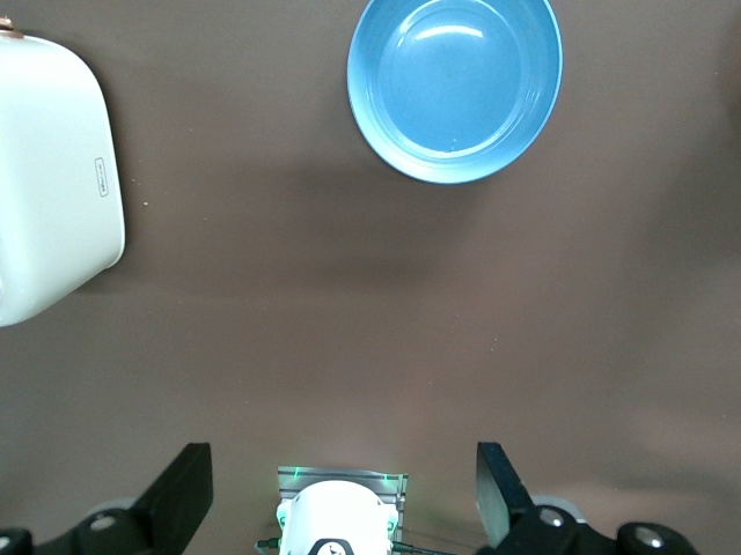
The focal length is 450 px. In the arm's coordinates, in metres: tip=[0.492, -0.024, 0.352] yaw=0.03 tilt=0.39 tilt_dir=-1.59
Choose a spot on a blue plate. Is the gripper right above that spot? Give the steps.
Blue plate: at (454, 87)
Where the gripper would land: (370, 188)
Offset right in the image ≈ 0.084 m
Offset up in the image ≈ 0.101 m
Image right, in the arm's axes = (cos(yaw), sin(yaw)) = (cos(0.03), sin(0.03)) = (1.000, 0.030)
Image up, in the arm's axes = (-sin(yaw), cos(yaw)) = (-0.030, 1.000)
Move = offset right * image right + offset up * image up = 0.084 * (1.000, 0.030) + 0.101 * (-0.030, 1.000) = (0.081, 0.104) m
Target = tip + move = (0.492, -0.024) + (0.081, 0.104) = (0.573, 0.080) m
Distance to move = sqrt(0.081^2 + 0.104^2) = 0.132 m
Lined up (within 0.02 m)? 0.132 >= 0.02, so no
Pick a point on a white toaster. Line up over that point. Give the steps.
White toaster: at (46, 174)
Where the gripper would land: (370, 188)
Offset right in the image ≈ -0.262 m
Offset up in the image ≈ 0.048 m
Image right, in the arm's axes = (cos(yaw), sin(yaw)) = (cos(0.03), sin(0.03)) = (1.000, 0.030)
Image up, in the arm's axes = (-sin(yaw), cos(yaw)) = (-0.030, 1.000)
Move = offset right * image right + offset up * image up = -0.262 * (1.000, 0.030) + 0.048 * (-0.030, 1.000) = (-0.263, 0.040) m
Target = tip + move = (0.492, -0.024) + (-0.263, 0.040) = (0.229, 0.016) m
Distance to move = sqrt((-0.263)^2 + 0.040^2) = 0.266 m
Lined up to begin with (within 0.02 m)? 0.266 >= 0.02, so no
